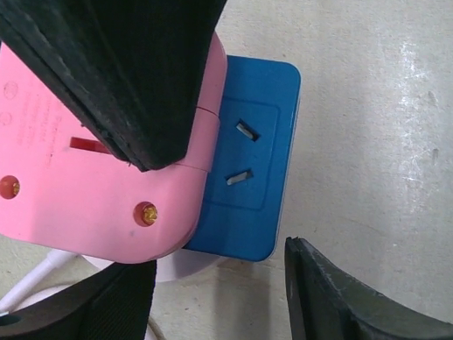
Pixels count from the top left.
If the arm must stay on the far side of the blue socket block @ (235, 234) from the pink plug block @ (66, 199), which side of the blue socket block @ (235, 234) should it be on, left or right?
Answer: right
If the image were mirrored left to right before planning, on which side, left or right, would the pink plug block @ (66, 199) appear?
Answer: right
